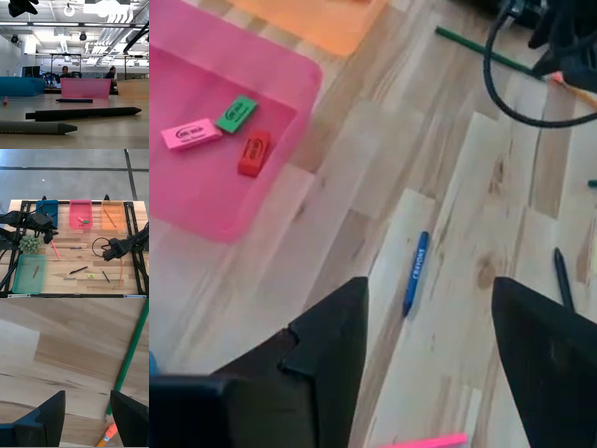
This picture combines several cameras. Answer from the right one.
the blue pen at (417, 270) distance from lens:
38.9cm
